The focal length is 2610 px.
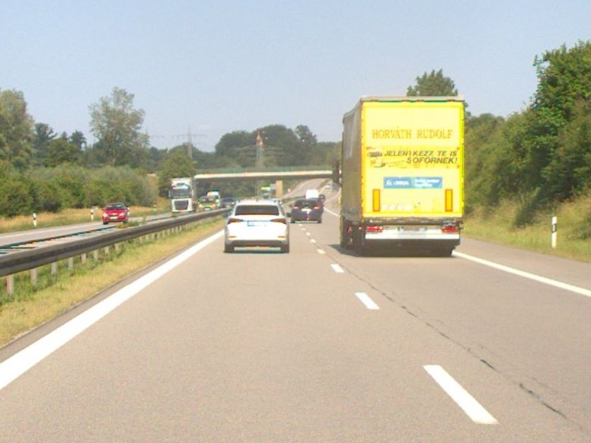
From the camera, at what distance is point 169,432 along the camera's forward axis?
16.8m

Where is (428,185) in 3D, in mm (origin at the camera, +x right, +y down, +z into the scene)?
(3281, -883, 64422)

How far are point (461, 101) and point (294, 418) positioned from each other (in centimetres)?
4697

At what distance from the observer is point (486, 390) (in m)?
20.5

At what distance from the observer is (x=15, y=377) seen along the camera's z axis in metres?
21.6

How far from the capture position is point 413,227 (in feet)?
212

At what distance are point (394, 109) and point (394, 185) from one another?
1.85m

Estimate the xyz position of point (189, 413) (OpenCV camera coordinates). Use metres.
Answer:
(-0.75, 1.34, 18.32)

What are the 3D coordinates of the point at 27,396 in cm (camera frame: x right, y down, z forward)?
(-202, 131, 1966)

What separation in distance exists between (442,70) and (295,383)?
43811mm

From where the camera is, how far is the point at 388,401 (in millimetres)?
19250

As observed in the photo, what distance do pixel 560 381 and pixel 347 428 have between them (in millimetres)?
4550

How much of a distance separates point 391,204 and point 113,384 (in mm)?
43861

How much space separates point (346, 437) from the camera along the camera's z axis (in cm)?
1660

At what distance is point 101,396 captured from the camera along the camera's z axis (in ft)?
64.7

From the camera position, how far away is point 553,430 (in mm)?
17226

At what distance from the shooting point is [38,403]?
18941 millimetres
